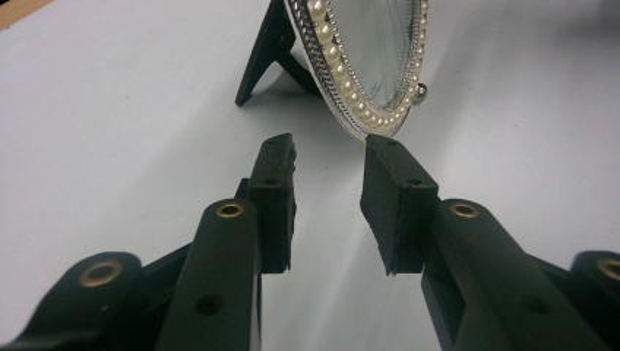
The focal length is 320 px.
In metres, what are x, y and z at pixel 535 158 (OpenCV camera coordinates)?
(0.128, -0.010, 0.178)

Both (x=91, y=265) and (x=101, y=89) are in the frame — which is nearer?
(x=91, y=265)

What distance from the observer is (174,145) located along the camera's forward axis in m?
0.196

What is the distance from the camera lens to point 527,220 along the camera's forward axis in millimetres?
158

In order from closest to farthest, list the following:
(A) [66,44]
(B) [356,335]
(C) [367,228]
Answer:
(B) [356,335]
(C) [367,228]
(A) [66,44]

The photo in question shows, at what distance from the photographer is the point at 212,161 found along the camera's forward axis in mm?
188

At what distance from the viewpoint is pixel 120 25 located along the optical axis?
0.276 metres

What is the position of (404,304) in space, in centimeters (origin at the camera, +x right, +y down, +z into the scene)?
(4.1, 5.7, 13.9)

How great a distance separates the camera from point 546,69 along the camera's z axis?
0.719ft

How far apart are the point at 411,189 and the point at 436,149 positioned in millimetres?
121

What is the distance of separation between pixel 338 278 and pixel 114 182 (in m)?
0.138

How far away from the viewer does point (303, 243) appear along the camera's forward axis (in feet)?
0.516

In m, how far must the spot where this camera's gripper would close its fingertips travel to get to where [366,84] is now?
0.060

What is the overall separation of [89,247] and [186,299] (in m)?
0.141

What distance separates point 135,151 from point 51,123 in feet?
0.231

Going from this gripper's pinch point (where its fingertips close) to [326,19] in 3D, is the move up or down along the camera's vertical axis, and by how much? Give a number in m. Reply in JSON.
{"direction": "up", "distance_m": 0.052}

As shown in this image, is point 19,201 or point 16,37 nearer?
point 19,201

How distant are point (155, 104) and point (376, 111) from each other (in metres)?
0.153

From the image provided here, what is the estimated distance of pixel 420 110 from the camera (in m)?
0.203

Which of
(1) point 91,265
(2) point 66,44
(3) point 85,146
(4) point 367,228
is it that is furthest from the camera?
(2) point 66,44

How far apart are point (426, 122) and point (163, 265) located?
0.174 metres

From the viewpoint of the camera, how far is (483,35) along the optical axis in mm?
244

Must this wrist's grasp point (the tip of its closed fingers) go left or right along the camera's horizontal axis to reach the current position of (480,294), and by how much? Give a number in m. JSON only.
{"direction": "right", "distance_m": 0.024}

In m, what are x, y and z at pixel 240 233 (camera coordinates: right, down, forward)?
(-0.015, 0.013, 0.069)

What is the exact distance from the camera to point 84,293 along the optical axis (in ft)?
0.181

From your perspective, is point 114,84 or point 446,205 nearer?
point 446,205

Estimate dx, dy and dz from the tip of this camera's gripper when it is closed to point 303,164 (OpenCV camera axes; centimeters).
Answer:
(-0.9, -0.2, 7.7)
